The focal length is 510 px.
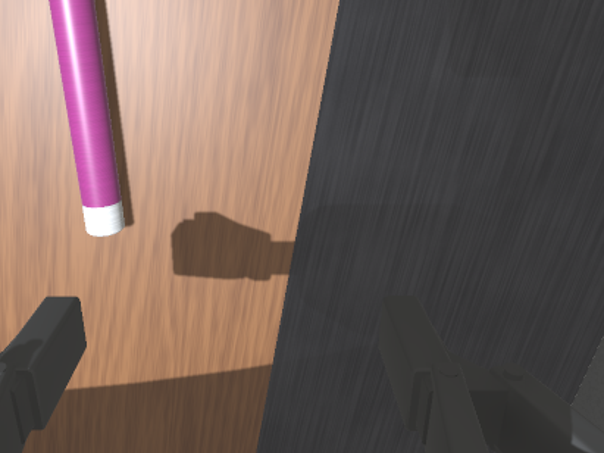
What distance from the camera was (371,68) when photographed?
9.31 inches

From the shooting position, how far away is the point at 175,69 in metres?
0.226

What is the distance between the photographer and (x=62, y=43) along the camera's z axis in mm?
201

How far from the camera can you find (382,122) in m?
0.247

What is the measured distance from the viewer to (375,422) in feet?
1.050

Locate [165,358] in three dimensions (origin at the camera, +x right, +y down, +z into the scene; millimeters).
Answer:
(-77, 74, 287)

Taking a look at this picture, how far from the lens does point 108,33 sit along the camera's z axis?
0.217 metres

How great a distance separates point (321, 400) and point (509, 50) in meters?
0.214

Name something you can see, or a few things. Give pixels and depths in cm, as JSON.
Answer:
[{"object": "marker", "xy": [81, 68], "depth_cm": 20.5}]

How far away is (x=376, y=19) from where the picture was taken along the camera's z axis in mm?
228

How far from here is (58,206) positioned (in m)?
0.245

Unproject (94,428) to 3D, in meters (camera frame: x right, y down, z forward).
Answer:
(-0.123, 0.119, 0.301)
